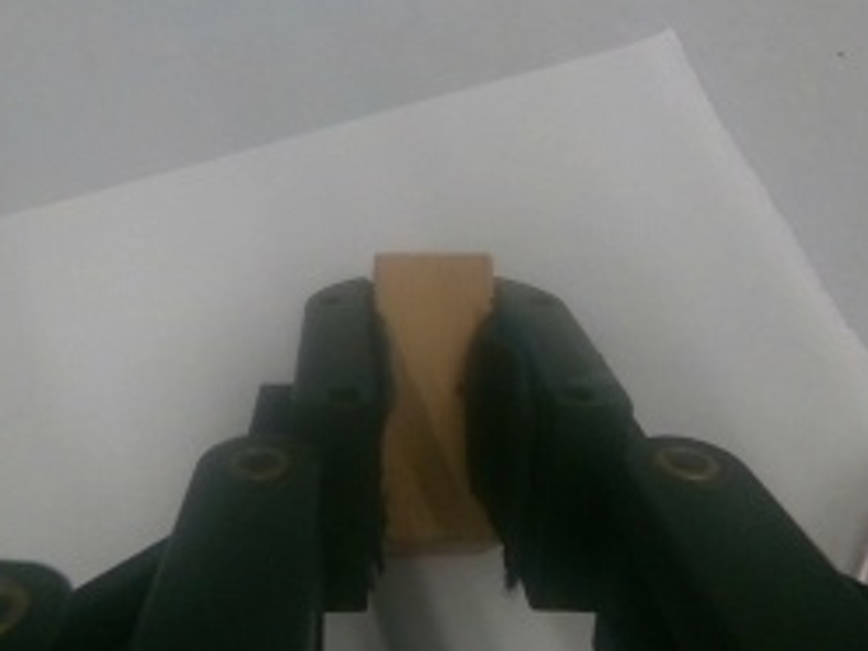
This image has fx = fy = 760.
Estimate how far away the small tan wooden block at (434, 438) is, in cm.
9.7
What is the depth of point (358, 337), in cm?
8.9
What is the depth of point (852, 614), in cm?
5.5
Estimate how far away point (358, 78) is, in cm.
13.5
